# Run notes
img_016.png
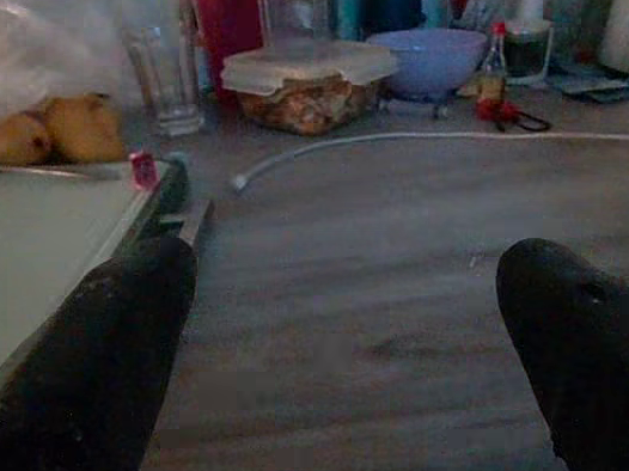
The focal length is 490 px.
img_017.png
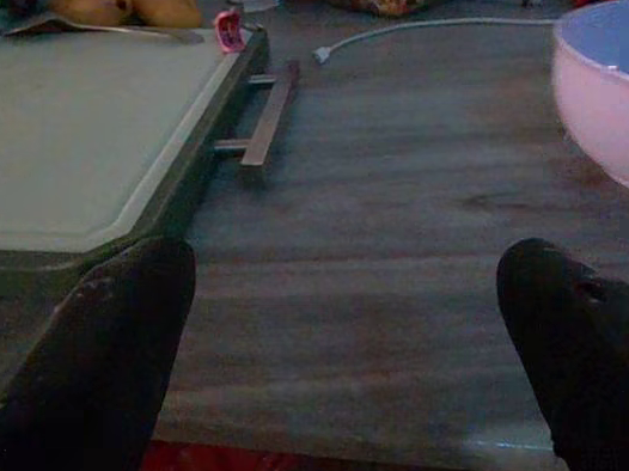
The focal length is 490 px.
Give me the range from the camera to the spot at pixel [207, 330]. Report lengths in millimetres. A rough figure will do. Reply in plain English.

I'd say 174 mm.

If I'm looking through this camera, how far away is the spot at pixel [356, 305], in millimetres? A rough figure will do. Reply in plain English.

About 177 mm from the camera.

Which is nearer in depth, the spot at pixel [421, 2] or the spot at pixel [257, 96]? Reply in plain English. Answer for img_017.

The spot at pixel [257, 96] sits closer.

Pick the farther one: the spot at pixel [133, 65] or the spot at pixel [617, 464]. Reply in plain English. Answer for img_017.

The spot at pixel [133, 65] sits farther back.

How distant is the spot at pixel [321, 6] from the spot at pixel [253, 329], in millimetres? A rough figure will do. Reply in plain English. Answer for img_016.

Somewhere around 365 mm.

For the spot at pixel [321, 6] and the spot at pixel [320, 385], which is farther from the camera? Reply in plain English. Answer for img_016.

the spot at pixel [321, 6]

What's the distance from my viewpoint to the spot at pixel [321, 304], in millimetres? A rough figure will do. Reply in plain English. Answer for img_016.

Estimated at 243 mm.

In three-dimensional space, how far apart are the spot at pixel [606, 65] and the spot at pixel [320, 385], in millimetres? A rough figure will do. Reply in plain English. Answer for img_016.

596 mm

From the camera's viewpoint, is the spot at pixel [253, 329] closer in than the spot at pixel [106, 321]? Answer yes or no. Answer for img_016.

No

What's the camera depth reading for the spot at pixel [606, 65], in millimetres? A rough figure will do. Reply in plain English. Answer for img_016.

Roughly 593 mm.

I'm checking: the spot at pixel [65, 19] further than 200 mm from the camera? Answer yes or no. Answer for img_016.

Yes

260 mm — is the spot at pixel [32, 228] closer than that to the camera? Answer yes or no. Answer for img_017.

Yes

